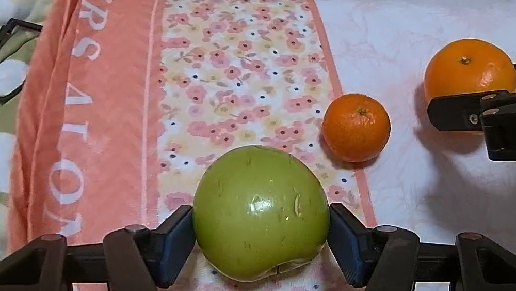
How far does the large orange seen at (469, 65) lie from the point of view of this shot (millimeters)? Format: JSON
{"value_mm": 189}
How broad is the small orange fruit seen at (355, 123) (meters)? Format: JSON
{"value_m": 0.036}
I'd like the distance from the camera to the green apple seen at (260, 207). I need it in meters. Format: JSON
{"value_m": 0.129}
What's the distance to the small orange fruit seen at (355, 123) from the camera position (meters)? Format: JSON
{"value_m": 0.191}
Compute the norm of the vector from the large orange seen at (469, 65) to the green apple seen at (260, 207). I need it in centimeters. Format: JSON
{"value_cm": 14.3}
